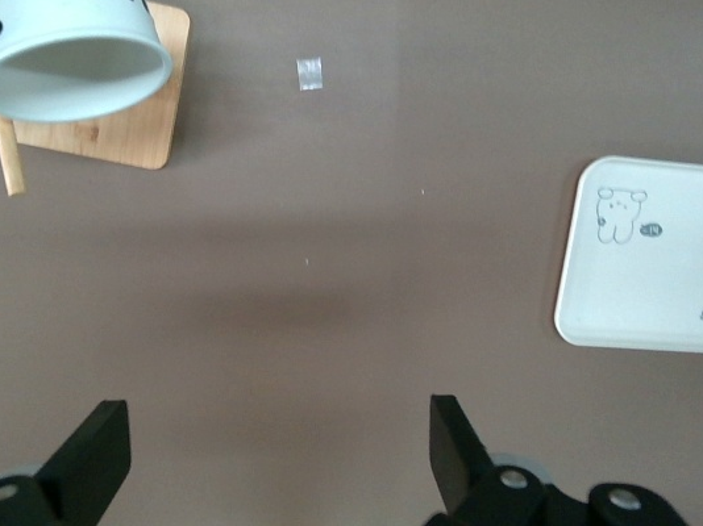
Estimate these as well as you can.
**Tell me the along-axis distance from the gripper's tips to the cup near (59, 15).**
Approx. 7.3 centimeters.

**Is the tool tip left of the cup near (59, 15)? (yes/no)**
no

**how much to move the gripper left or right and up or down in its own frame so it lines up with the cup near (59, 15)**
Left: 10.3 centimeters / up: 14.6 centimeters.

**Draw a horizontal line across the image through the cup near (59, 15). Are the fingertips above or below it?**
Below.

